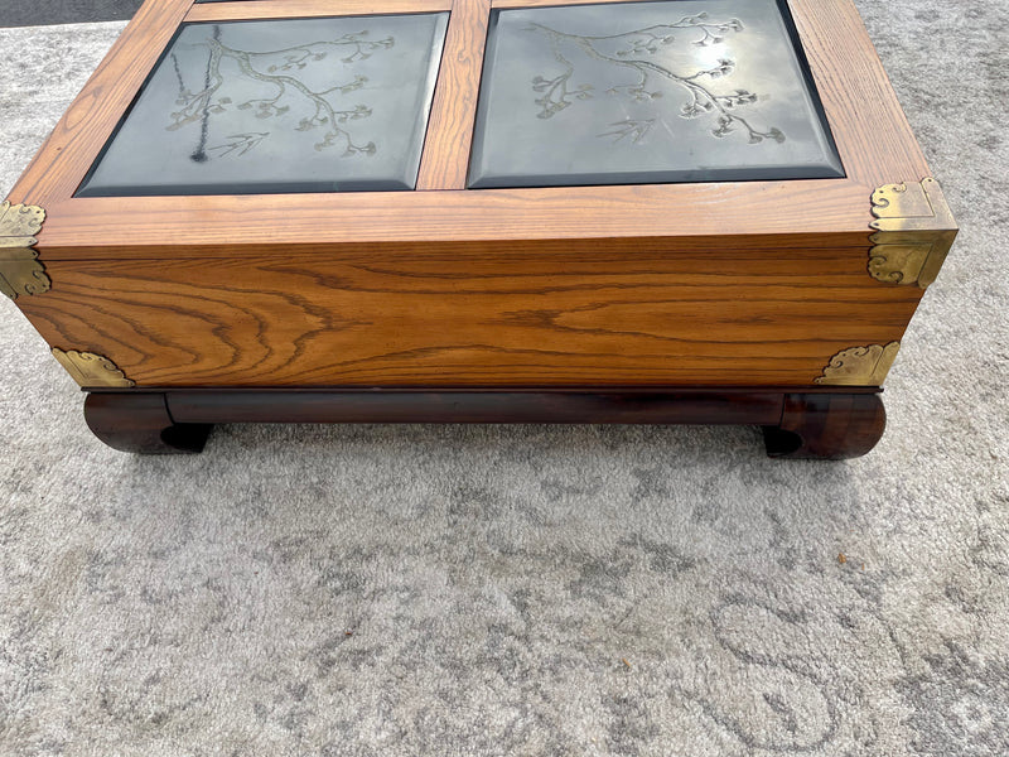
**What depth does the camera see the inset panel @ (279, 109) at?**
Around 116.7 cm.

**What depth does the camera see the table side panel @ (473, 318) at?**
Around 111.3 cm.

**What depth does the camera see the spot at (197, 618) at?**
Around 114.5 cm.

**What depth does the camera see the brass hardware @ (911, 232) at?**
Around 99.8 cm.

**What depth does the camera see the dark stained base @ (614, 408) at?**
Around 119.2 cm.

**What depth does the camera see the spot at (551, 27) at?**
Around 122.7 cm.

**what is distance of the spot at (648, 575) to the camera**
That's 115.1 cm.

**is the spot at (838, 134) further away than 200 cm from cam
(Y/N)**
N

